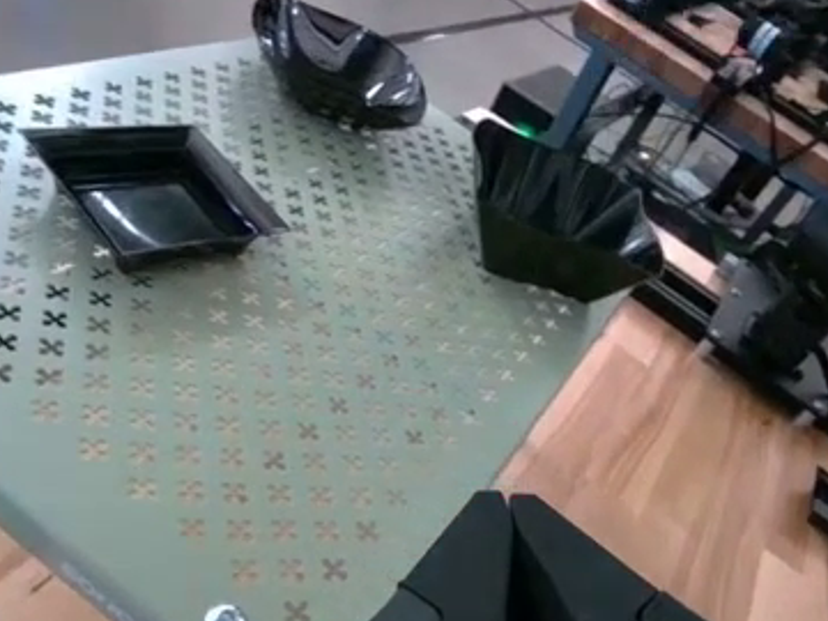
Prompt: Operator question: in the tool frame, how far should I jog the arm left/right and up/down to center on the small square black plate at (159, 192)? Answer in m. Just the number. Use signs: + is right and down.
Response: [-0.107, -0.038]

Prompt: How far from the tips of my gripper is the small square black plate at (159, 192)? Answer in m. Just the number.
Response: 0.197

